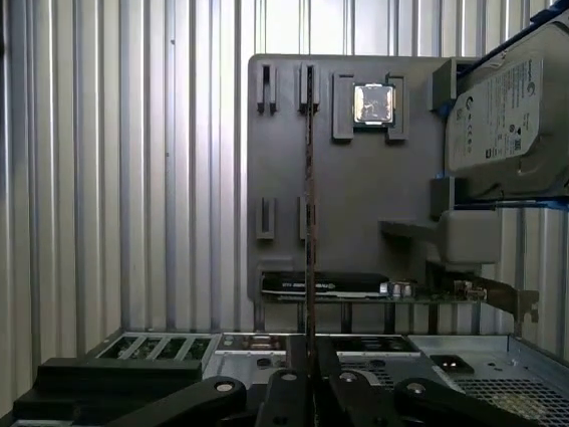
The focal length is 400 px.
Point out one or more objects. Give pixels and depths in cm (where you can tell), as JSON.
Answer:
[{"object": "grey tray", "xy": [291, 161], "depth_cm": 34.2}, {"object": "upright card", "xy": [361, 286], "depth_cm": 27.4}, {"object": "ram", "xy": [309, 210]}, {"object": "drive", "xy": [506, 111], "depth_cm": 25.9}, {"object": "chip", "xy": [373, 102], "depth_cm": 33.2}]

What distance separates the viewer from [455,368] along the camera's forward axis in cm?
30.7

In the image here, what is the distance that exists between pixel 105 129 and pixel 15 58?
0.321ft

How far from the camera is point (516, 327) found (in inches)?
14.10

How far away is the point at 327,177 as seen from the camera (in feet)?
1.127

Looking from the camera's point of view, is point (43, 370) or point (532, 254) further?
point (532, 254)

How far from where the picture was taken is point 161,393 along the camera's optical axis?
206mm

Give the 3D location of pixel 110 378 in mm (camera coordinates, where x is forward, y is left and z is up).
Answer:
(211, 94, -89)

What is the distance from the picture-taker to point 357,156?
34.4cm

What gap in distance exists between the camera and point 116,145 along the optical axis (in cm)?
34.3

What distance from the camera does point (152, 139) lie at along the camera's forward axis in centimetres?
34.4

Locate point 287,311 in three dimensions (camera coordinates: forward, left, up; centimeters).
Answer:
(34.9, -0.3, -8.7)

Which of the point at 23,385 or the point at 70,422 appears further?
the point at 23,385

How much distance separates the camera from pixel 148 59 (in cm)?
34.4

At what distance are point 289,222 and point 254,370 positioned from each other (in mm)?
127

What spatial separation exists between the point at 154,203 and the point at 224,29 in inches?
6.40

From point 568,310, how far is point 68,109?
48.3cm

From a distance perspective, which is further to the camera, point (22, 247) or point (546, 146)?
point (22, 247)
